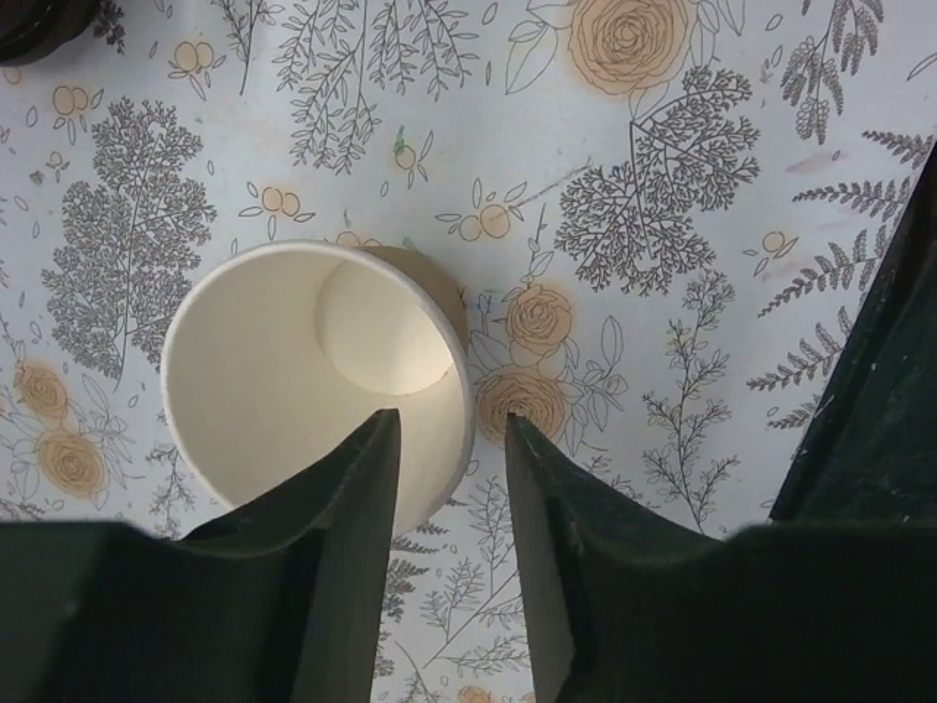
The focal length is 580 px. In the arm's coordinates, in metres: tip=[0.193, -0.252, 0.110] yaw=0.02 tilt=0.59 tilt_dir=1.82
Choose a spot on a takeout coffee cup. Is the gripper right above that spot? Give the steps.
Takeout coffee cup: at (300, 337)
Spot straight below the gripper: (489, 333)
Gap right in the picture ≈ -0.070 m
Gap up in the picture ≈ 0.002 m
Picture right, in the arm's axes = (cos(yaw), sin(yaw)) = (cos(0.02), sin(0.02)) = (1.000, 0.020)
Picture up, in the arm's axes = (-sin(yaw), cos(yaw)) = (-0.020, 1.000)
Move = gap right × picture right + gap up × picture up = -0.070 × (1.000, 0.020) + 0.002 × (-0.020, 1.000) = (-0.070, 0.001) m
Goal = tip + move = (0.193, -0.252) + (-0.070, 0.001) = (0.123, -0.251) m
Distance to move = √((-0.070)² + 0.001²) = 0.070 m
Lined up (within 0.02 m)? 0.070 ≥ 0.02, so no
